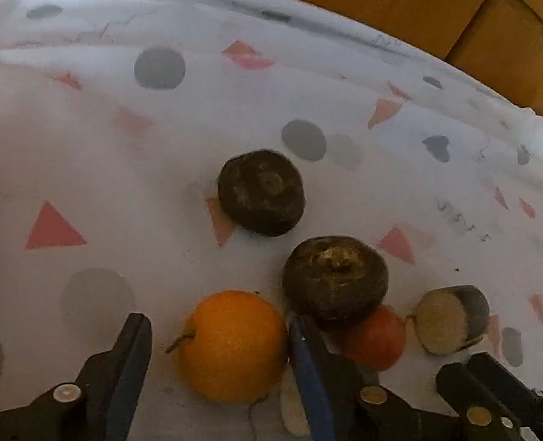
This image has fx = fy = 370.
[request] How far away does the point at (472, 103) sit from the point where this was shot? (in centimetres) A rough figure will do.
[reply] 40 cm
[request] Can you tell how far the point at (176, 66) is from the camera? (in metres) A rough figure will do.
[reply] 0.20 m
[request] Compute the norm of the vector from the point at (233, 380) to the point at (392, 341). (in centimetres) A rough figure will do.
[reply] 8 cm
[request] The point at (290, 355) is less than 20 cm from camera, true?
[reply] yep
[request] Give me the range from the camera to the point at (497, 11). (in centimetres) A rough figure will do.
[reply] 35 cm
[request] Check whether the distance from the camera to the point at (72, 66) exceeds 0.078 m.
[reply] yep
